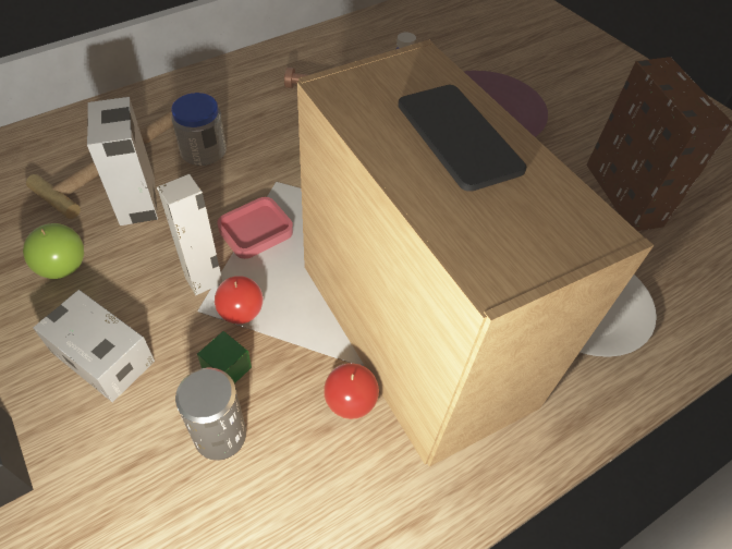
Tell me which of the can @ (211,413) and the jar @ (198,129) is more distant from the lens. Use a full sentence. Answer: From the camera's viewpoint, the farther of the can @ (211,413) and the jar @ (198,129) is the jar.
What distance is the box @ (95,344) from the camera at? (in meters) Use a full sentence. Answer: From the lens, the box @ (95,344) is about 0.73 m away.
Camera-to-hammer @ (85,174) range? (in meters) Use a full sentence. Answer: The distance from the camera to the hammer @ (85,174) comes out to 0.97 m.
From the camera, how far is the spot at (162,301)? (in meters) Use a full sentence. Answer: Along the camera's viewing axis, the spot at (162,301) is 0.85 m out.
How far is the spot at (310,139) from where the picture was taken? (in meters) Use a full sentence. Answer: The depth of the spot at (310,139) is 0.67 m.
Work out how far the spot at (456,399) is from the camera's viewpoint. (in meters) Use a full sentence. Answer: By my estimate, the spot at (456,399) is 0.58 m from the camera.
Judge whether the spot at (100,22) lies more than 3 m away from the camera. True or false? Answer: false
